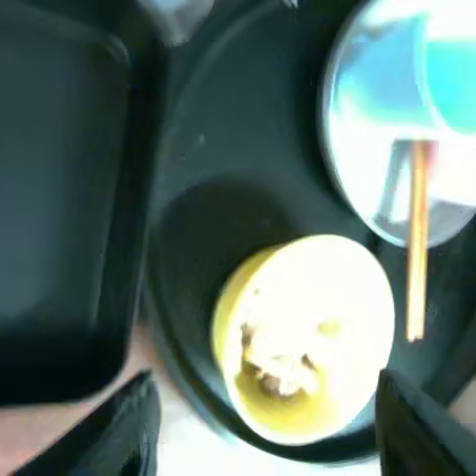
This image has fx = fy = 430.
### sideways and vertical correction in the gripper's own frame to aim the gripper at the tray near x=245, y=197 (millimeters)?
It's 16 mm left and 24 mm down in the gripper's frame.

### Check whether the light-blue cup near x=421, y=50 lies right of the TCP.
Yes

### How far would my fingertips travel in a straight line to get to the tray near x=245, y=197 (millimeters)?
Approximately 187 mm.

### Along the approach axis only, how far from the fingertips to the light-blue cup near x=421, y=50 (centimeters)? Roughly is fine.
Close to 17 cm.

